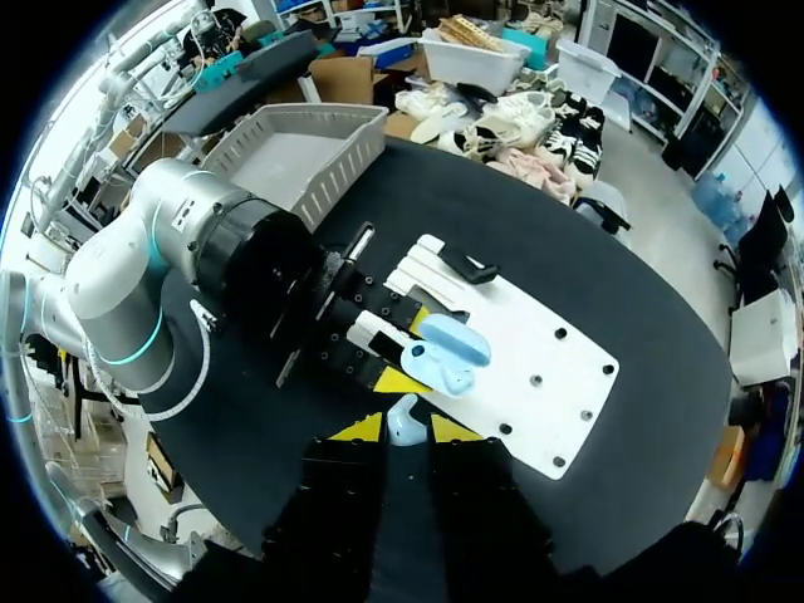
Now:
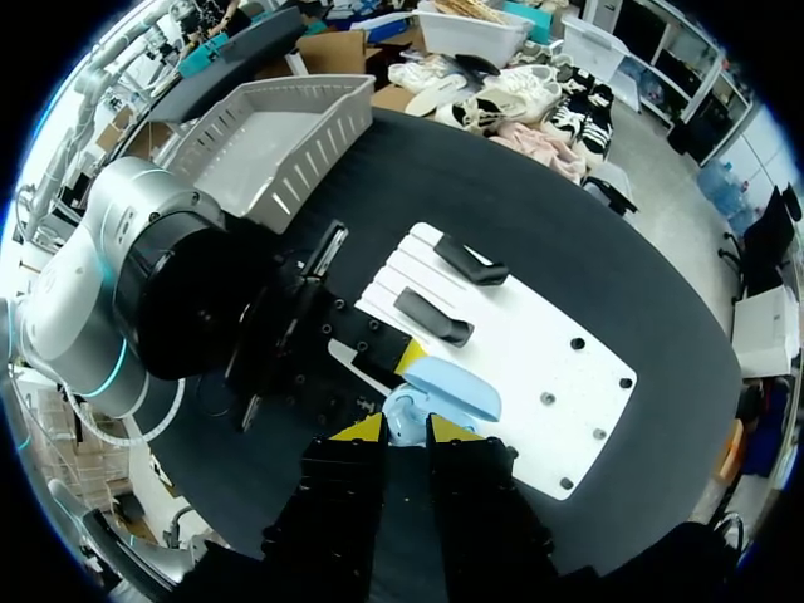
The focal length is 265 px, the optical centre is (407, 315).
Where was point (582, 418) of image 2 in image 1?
[569, 400]
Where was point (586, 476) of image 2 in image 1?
[577, 456]
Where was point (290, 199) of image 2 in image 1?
[315, 212]
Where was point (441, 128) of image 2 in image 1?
[444, 155]
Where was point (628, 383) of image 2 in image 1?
[610, 369]
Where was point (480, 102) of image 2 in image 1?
[479, 129]
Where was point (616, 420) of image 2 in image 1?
[602, 403]
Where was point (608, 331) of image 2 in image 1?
[588, 322]
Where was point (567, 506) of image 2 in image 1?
[561, 486]
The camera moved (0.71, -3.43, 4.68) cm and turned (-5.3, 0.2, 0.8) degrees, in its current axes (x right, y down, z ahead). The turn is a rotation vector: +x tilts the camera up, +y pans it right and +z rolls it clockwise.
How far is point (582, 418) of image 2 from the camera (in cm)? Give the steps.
In image 1: (569, 400)
Lens distortion: too large to triangulate
Depth ≈ 20.7 cm
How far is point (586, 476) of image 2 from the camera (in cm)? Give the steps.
In image 1: (577, 456)
Lens distortion: too large to triangulate
Depth ≈ 20.1 cm
